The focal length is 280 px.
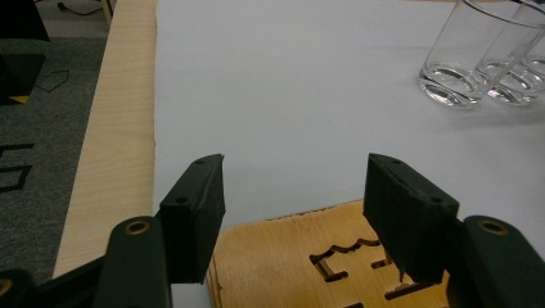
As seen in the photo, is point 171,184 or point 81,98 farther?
point 81,98

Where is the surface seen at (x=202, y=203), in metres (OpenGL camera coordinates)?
(-0.019, -0.013, -0.076)

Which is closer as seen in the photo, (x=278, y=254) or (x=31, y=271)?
(x=278, y=254)

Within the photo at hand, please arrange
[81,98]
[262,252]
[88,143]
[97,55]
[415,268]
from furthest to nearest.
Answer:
[97,55] → [81,98] → [88,143] → [262,252] → [415,268]

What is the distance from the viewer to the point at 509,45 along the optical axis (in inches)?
8.74

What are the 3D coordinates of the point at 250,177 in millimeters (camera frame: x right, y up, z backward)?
(-15, -16, -189)

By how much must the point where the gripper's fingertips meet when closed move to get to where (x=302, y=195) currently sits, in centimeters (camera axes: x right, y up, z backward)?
(1.1, -2.0, -7.1)

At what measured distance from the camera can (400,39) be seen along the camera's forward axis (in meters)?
0.36

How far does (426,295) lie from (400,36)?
0.34 metres

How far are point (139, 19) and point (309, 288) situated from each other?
0.37 meters

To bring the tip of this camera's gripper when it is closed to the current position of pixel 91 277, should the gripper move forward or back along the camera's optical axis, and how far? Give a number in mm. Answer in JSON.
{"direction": "back", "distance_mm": 48}

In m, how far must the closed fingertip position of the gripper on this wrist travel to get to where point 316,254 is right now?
0.06

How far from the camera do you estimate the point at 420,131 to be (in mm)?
243

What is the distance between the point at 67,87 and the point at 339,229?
55.53 inches

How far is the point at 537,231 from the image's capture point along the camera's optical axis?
18.9cm

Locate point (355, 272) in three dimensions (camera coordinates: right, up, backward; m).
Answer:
(0.044, -0.062, -0.145)

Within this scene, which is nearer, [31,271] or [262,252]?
[262,252]

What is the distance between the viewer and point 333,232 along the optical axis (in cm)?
15.8

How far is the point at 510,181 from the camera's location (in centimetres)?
21.8

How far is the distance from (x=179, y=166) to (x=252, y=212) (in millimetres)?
60

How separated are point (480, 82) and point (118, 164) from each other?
31.5cm

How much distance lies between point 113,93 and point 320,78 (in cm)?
19.6

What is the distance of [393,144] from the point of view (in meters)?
0.23

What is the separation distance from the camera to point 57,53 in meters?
1.34

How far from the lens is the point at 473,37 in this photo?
0.751 feet

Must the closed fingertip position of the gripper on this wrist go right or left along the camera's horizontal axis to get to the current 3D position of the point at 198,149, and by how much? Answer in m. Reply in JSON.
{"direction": "left", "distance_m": 0.062}

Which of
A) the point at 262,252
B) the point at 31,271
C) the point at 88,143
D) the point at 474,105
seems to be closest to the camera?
the point at 262,252
